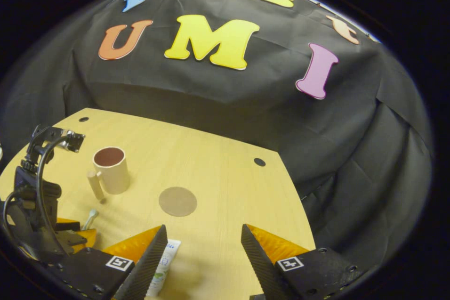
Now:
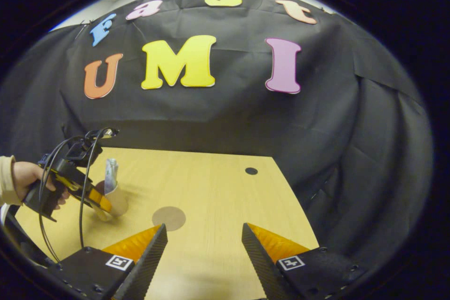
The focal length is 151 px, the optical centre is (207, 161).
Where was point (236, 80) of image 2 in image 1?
[268, 71]
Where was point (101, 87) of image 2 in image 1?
[119, 50]
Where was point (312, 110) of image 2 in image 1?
[328, 119]
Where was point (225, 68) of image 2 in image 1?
[260, 57]
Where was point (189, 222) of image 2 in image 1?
[199, 206]
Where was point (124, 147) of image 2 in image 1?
[127, 113]
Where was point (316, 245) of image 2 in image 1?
[314, 246]
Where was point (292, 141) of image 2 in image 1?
[301, 142]
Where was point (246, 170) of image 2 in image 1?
[255, 160]
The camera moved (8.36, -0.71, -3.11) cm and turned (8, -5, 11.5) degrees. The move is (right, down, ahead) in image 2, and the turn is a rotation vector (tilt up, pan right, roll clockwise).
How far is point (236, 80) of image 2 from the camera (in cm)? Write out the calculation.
Same point in image 1: (268, 71)
Lens distortion: too large to triangulate
Depth ≈ 52.8 cm
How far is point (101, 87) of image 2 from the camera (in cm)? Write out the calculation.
Same point in image 1: (119, 50)
Lens distortion: too large to triangulate
Depth ≈ 59.4 cm
